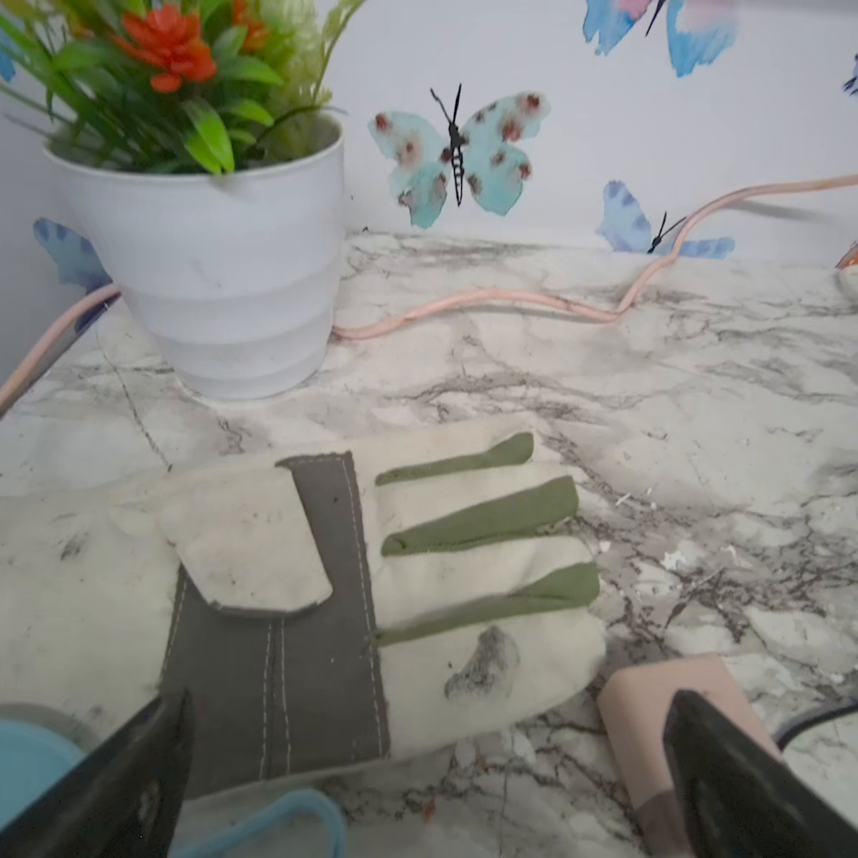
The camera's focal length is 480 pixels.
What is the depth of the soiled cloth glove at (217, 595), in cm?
18.7
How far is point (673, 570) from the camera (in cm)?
20.9
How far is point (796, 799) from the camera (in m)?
0.067
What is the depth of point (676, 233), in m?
0.446
